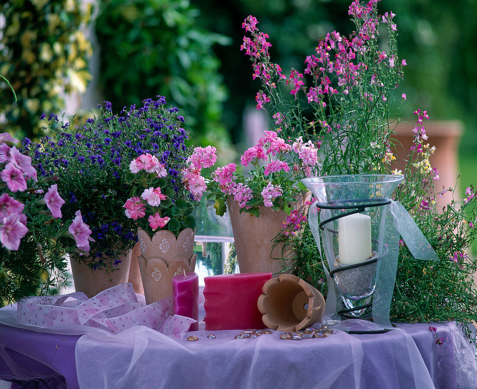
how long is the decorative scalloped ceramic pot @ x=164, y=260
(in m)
0.17
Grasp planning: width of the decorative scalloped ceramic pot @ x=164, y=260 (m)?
0.12
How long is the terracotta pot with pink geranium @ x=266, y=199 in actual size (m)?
0.32
